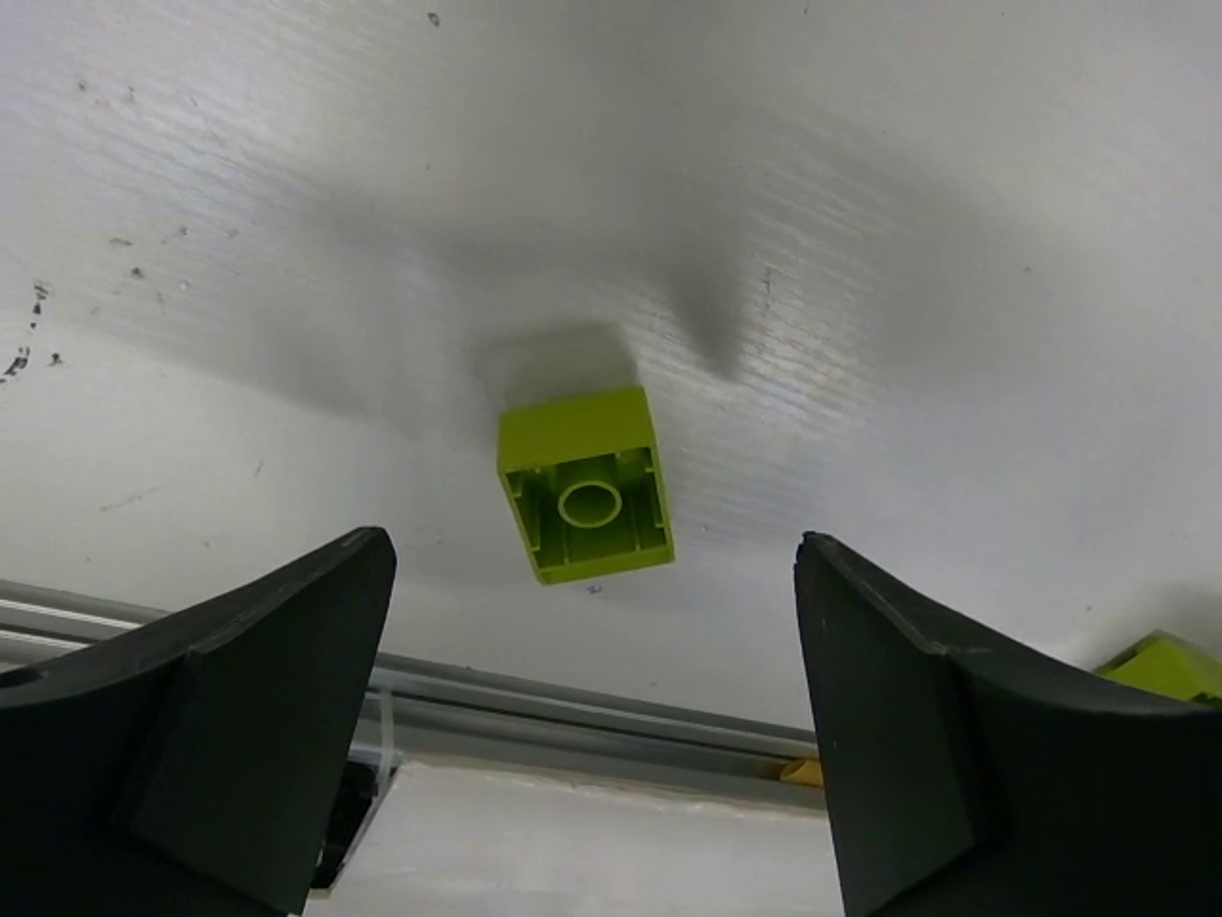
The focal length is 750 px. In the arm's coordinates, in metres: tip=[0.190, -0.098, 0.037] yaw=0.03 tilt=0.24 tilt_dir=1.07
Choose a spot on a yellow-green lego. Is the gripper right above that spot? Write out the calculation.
Yellow-green lego: pixel (579, 469)
Going straight down, the gripper lands at: (576, 514)
Error right in the picture: about 0.001 m
Error up in the picture: about 0.010 m
Picture right, in the arm's axes = (cos(yaw), sin(yaw)) = (cos(0.03), sin(0.03)) = (1.000, 0.030)
Picture up, in the arm's axes = (-sin(yaw), cos(yaw)) = (-0.030, 1.000)
Move = error right * picture right + error up * picture up = 0.001 * (1.000, 0.030) + 0.010 * (-0.030, 1.000) = (0.001, 0.010) m
Target = tip + move = (0.190, -0.098) + (0.001, 0.010) = (0.191, -0.088) m
Length of the move = sqrt(0.001^2 + 0.010^2) = 0.010 m
Lined up (within 0.02 m)? 0.010 < 0.02, so yes
